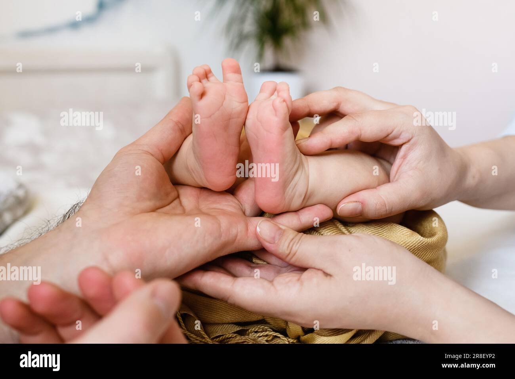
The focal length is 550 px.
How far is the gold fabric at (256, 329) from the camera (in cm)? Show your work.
Opposite edges: (181, 297), (444, 269)
Actual size: about 16.1 cm
Size in the image = sqrt((444 - 181)^2 + (297 - 269)^2) = 264 px
Distance = focal length * actual size / size in the image = 550 * 16.1 / 264 = 33.5 cm
